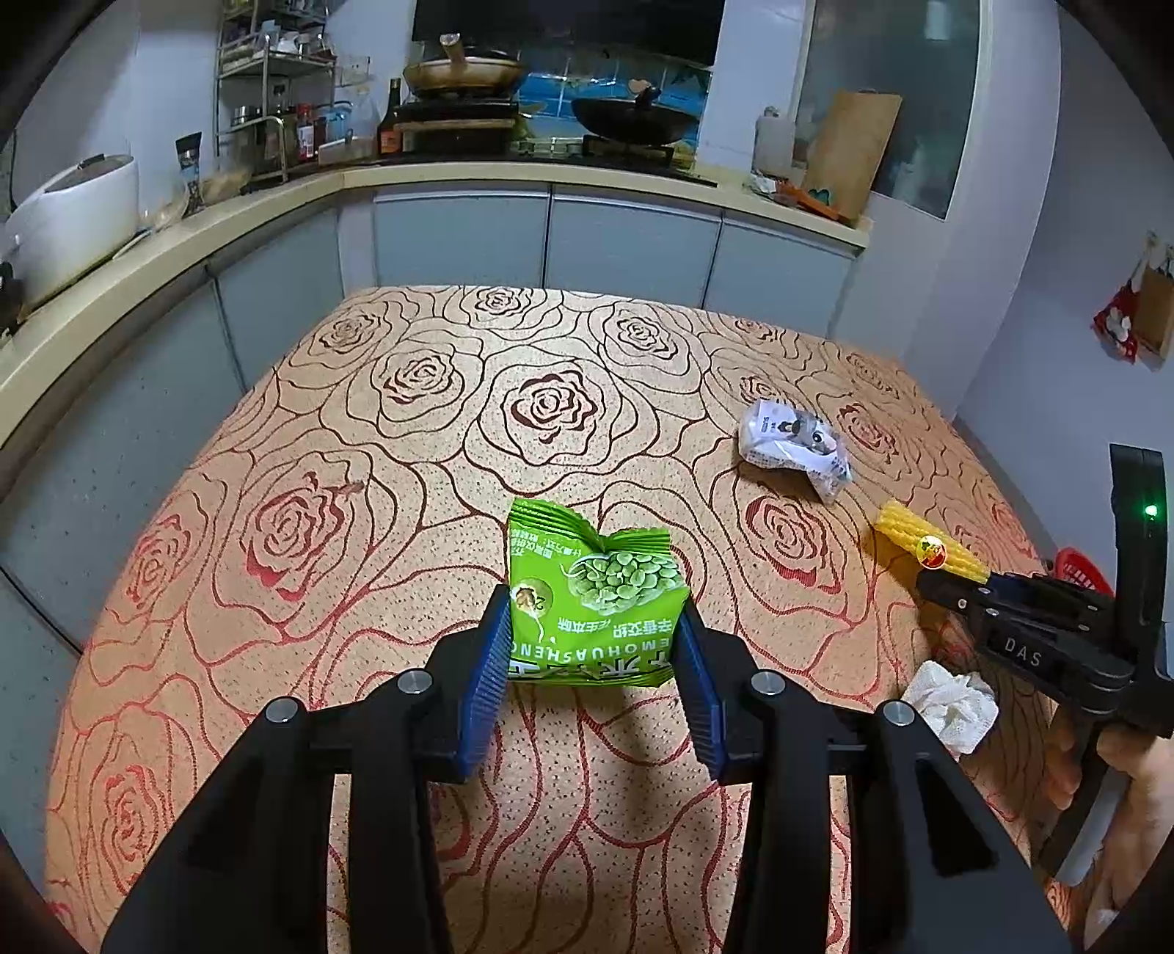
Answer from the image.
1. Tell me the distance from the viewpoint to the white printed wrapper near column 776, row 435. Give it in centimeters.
24.1 cm.
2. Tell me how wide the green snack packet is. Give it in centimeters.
4.5 cm.
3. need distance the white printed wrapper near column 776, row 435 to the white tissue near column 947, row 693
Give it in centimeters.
16.7 cm.
